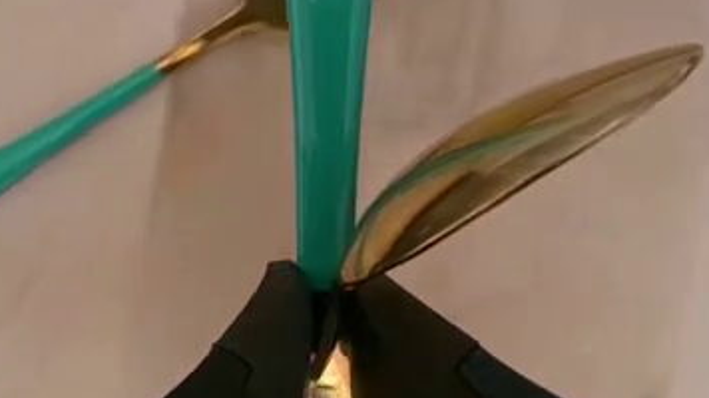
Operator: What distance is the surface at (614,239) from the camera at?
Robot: Maybe 17.2 centimeters.
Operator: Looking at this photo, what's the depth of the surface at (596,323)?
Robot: Depth: 17.2 centimeters.
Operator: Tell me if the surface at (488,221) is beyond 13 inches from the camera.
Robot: no
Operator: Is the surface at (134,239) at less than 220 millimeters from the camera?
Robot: yes
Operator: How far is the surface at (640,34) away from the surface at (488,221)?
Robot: That's roughly 6.2 centimeters.
